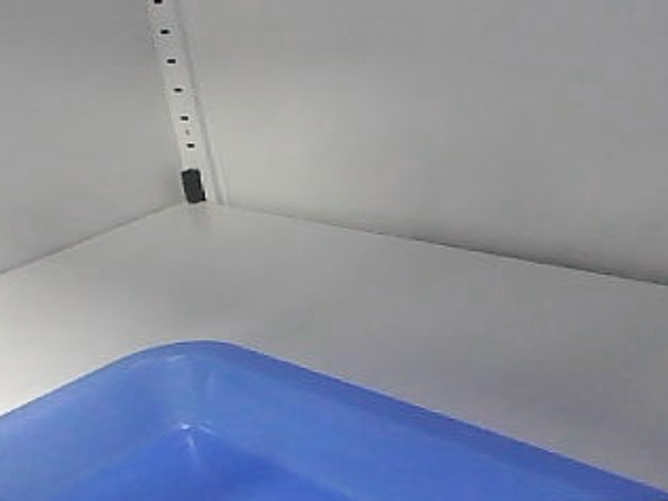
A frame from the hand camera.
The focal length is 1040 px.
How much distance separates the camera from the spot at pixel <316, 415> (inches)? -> About 14.3 inches.
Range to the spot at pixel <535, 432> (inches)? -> About 14.8 inches.
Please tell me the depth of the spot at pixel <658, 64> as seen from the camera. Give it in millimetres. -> About 445 millimetres.
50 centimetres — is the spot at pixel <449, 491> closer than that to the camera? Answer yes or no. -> Yes.
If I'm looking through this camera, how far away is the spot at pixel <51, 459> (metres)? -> About 0.383 metres.
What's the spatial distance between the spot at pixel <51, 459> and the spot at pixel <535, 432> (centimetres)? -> About 17.9 centimetres.
